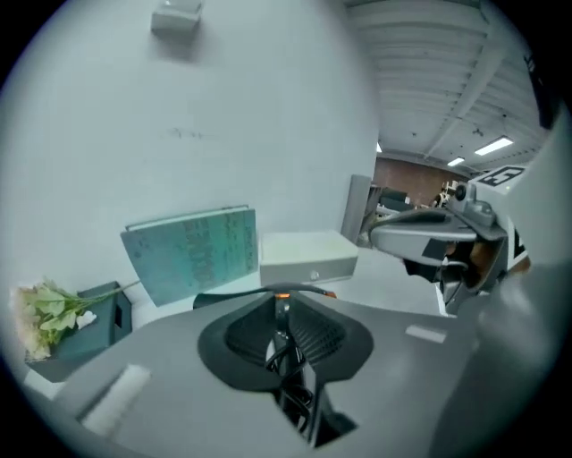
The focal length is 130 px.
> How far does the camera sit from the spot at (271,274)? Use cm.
About 28.6 centimeters from the camera.
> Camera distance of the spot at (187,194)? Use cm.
23.0 centimeters, roughly.
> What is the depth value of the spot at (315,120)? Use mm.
I'd say 421 millimeters.
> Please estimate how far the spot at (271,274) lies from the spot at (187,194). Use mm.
They're about 241 millimeters apart.
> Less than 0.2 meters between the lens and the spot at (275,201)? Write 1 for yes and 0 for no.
0
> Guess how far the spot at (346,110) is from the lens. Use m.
I'd estimate 0.568 meters.
